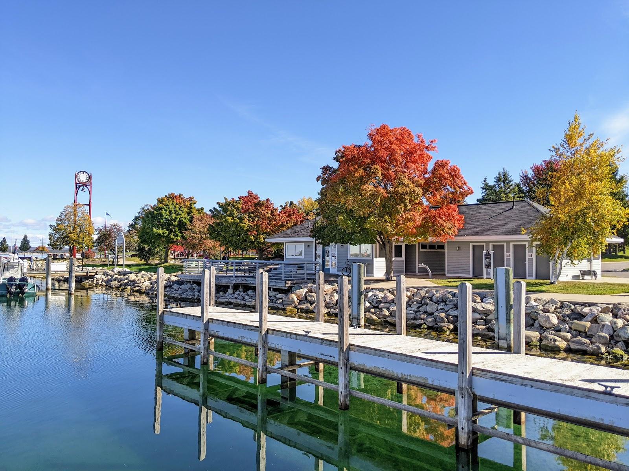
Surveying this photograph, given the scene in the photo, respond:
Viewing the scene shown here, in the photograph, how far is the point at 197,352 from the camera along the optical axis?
49.3 ft

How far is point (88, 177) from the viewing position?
2216 inches

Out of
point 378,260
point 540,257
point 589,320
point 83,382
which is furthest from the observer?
point 378,260

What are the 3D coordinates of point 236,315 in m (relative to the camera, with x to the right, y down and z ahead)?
(-2.33, 2.38, 13.52)

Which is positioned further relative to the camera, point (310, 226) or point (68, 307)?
point (310, 226)

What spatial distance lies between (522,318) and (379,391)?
14.5ft

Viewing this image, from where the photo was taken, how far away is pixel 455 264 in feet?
91.0

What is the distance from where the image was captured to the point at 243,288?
2867 cm

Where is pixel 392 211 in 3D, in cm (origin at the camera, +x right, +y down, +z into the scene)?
(382, -119, 2236)

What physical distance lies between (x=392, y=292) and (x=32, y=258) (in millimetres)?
59951

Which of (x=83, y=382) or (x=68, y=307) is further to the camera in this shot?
(x=68, y=307)

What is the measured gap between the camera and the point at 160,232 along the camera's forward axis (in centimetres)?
5272

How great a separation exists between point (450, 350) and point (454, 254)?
20205 mm

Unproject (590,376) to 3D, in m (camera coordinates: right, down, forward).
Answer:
(4.06, 2.08, 6.69)

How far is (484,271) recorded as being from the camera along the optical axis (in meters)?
26.0

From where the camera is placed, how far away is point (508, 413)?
9906 mm

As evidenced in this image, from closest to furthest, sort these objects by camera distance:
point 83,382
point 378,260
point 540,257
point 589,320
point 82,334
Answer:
point 83,382 < point 589,320 < point 82,334 < point 540,257 < point 378,260

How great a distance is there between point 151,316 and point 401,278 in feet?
55.1

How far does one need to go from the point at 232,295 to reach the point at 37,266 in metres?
42.3

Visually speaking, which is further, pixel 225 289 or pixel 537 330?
pixel 225 289

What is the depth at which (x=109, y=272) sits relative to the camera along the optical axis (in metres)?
41.9

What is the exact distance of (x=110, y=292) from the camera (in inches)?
1390

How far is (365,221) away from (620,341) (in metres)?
11.9
